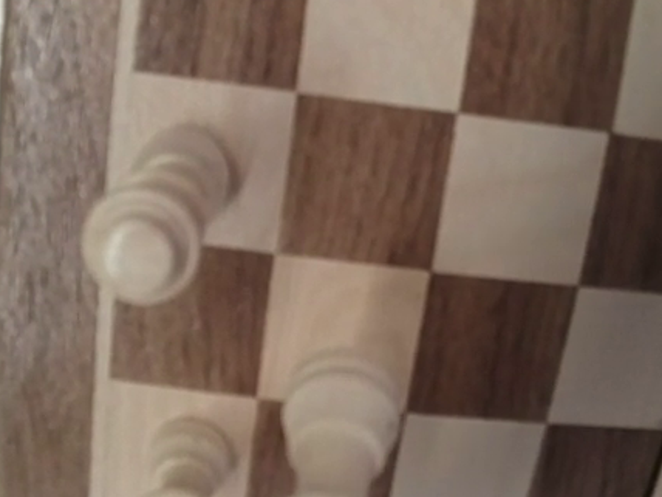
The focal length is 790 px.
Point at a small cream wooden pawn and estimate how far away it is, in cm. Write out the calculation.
Position in the image: (144, 229)
Edges: (112, 190), (203, 233)
Apparent span = √((203 − 112)² + (233 − 190)²) = 101 px
Physical span ≈ 1.3 cm
Distance = focal length × physical span / apparent span = 790 × 1.3 / 101 = 10.2 cm
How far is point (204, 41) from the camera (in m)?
0.139
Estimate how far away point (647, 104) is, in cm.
14.2
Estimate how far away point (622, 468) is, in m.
0.158
